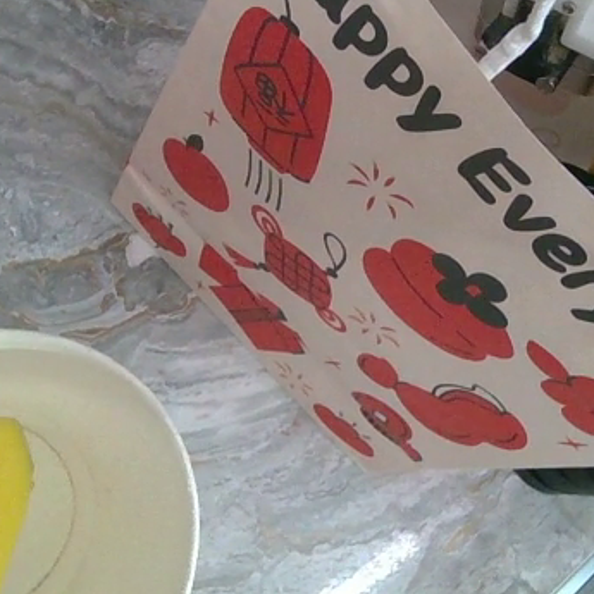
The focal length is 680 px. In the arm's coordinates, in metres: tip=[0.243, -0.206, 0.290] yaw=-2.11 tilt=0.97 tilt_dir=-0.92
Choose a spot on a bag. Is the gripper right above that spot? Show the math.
Bag: pixel (348, 191)
Spot straight below the gripper: (204, 476)
Error right in the picture ≈ 0.038 m
Error up in the picture ≈ 0.082 m
Picture right, in the arm's axes = (cos(yaw), sin(yaw)) = (cos(-2.11), sin(-2.11)) = (-0.513, -0.858)
Picture up, in the arm's axes = (-sin(yaw), cos(yaw)) = (0.858, -0.513)
Move = error right × picture right + error up × picture up = 0.038 × (-0.513, -0.858) + 0.082 × (0.858, -0.513) = (0.051, -0.075) m
Goal = tip + move = (0.243, -0.206) + (0.051, -0.075) = (0.294, -0.281) m
Length of the move = √(0.051² + (-0.075)²) = 0.091 m
Lined up (within 0.02 m)? 0.091 ≥ 0.02, so no
